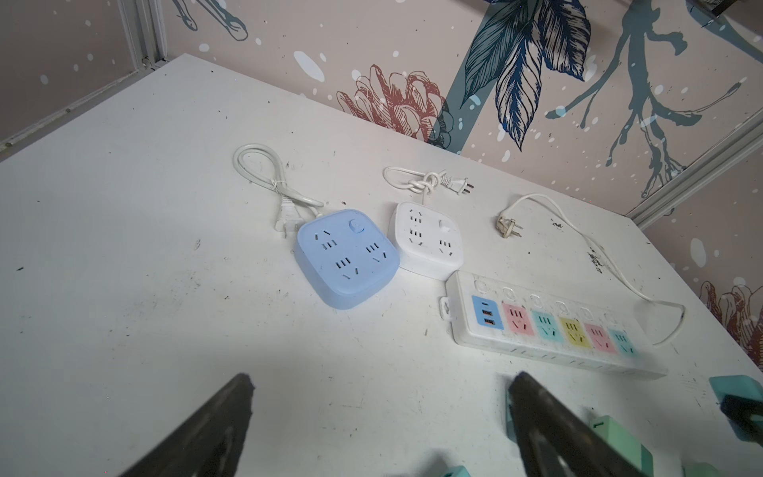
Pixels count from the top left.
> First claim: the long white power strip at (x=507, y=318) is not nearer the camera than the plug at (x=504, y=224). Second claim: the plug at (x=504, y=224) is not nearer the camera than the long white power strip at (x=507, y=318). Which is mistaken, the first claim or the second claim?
the first claim
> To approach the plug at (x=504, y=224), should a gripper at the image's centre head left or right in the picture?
right
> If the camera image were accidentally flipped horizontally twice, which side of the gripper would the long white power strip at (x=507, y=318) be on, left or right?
right
